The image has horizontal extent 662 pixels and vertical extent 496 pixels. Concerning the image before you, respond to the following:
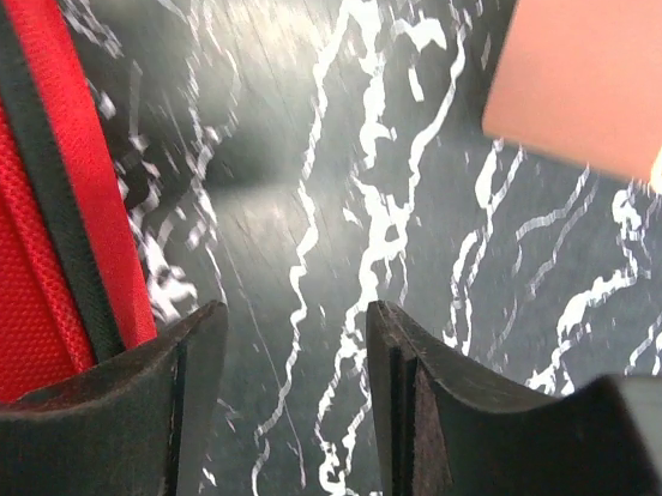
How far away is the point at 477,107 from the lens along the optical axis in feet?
0.714

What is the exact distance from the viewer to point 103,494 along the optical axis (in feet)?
0.204

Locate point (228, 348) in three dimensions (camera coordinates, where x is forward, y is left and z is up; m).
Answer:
(0.223, 0.049, -0.048)

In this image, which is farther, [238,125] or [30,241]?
[238,125]

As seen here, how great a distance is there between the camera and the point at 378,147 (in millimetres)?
209

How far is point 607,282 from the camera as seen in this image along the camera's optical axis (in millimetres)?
301

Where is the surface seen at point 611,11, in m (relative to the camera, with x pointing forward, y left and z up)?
(0.161, -0.095, 0.080)

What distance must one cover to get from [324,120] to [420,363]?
13.0 centimetres

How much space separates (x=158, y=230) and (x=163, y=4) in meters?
0.083

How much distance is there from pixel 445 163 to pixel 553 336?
0.505ft

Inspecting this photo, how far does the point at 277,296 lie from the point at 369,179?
6.9cm

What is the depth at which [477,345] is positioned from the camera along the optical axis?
283 mm

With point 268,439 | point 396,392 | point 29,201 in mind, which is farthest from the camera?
point 268,439

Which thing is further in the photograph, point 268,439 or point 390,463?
point 268,439

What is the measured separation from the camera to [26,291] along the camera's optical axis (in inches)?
5.62

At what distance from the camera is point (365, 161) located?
209mm

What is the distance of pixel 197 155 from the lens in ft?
0.600

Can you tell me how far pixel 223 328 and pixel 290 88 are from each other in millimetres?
99

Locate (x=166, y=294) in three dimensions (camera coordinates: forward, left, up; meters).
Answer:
(0.201, 0.071, -0.020)

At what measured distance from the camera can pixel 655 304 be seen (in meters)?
0.329

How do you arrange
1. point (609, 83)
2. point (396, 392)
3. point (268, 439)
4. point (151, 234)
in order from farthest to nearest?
point (268, 439) → point (151, 234) → point (609, 83) → point (396, 392)

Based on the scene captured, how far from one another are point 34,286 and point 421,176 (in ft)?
0.532

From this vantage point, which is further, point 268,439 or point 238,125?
point 268,439
